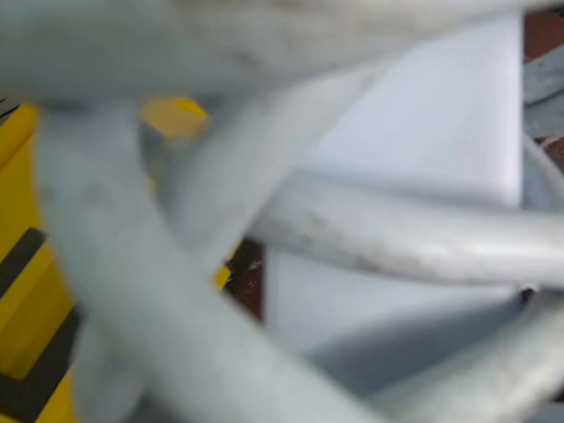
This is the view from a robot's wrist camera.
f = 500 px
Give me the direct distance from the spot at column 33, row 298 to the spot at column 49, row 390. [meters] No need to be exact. It's about 0.06 m.
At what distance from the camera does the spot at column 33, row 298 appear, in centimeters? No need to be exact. 33 cm, roughly.
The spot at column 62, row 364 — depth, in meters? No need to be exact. The depth is 0.31 m.
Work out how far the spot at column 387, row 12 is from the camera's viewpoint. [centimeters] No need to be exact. Estimated at 4 cm.
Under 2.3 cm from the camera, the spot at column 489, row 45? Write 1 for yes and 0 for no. 0
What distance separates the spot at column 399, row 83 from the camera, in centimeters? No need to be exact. Its depth is about 5 cm.
